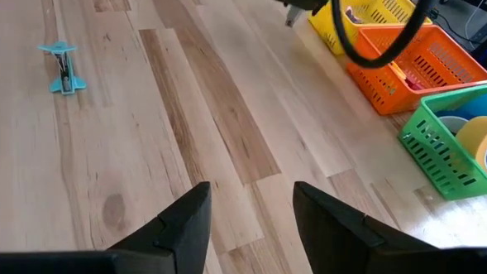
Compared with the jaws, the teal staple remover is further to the left in the image.
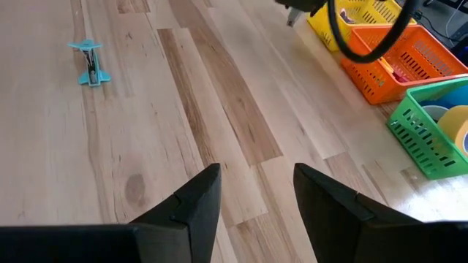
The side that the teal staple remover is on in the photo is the left.
